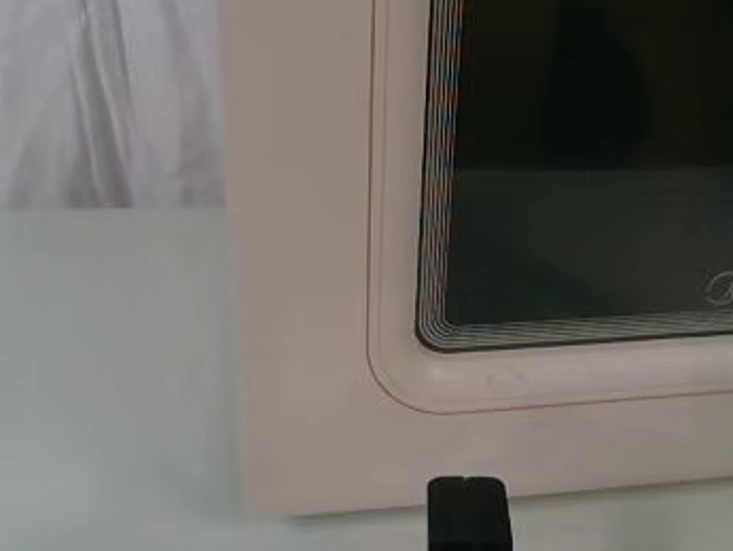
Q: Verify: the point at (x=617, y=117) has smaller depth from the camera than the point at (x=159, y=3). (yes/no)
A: yes
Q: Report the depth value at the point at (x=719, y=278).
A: 26.4 centimetres
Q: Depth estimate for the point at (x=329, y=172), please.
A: 22.1 centimetres
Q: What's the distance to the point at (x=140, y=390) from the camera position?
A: 37.0 centimetres
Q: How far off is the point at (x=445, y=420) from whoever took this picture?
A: 26.8 centimetres
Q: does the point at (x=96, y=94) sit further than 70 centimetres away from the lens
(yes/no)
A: no
